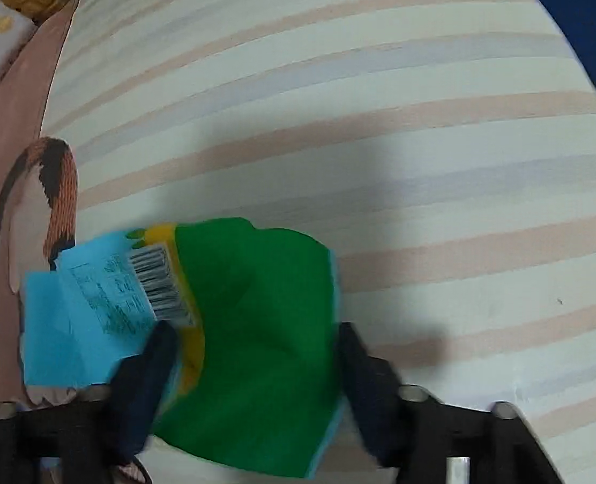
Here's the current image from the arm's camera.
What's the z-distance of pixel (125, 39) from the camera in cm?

About 18.6 centimetres

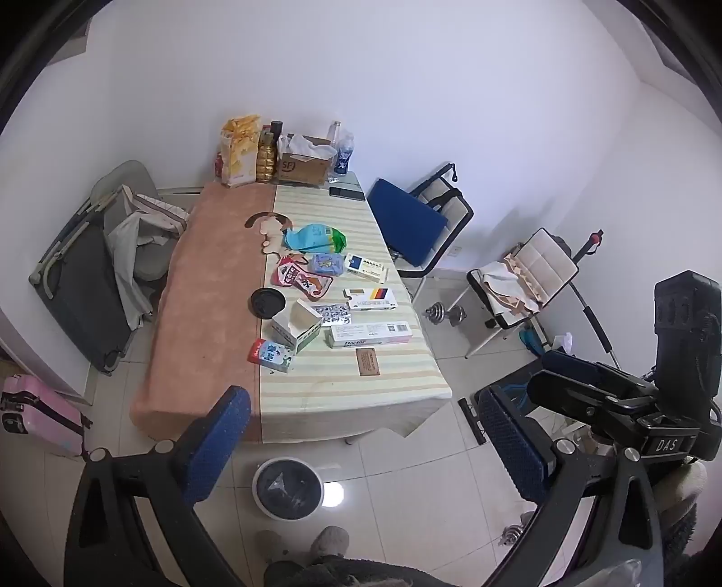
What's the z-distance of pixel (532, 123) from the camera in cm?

About 107.7 centimetres

